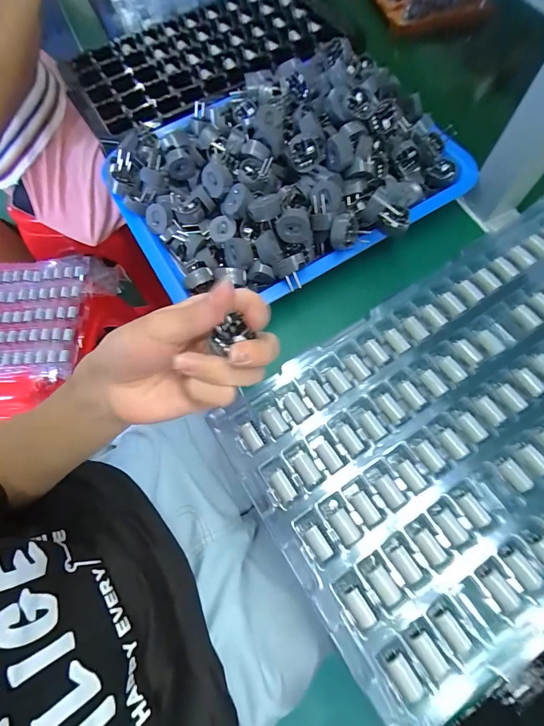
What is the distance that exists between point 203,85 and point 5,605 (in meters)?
0.553

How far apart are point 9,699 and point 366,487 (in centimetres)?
24.9

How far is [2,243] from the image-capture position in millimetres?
1037

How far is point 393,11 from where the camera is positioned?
484mm

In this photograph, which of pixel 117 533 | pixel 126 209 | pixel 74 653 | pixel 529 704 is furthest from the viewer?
pixel 126 209

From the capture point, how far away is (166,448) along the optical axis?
42.1 cm

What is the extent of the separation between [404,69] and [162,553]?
0.749 meters

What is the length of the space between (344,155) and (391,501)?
287 mm

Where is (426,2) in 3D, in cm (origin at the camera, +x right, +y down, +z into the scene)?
(21.6, -50.2, 47.3)

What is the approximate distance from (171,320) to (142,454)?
291 millimetres

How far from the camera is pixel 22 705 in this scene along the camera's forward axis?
201 millimetres

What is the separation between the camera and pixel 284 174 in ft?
1.148

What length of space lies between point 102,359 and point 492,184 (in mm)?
377

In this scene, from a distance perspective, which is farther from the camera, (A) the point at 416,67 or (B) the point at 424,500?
(A) the point at 416,67

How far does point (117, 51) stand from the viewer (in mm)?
498

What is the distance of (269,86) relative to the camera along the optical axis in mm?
342

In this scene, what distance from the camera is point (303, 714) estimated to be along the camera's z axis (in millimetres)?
793

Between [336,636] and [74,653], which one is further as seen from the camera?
[74,653]

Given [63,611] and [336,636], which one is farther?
[63,611]

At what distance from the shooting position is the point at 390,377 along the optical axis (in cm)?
27.0

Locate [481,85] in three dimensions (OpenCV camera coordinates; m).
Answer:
(0.380, -0.502, 0.615)

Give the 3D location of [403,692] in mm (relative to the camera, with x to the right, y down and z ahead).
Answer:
(77, 193, 199)

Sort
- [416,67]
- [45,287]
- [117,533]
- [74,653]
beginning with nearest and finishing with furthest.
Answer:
[74,653] < [117,533] < [416,67] < [45,287]
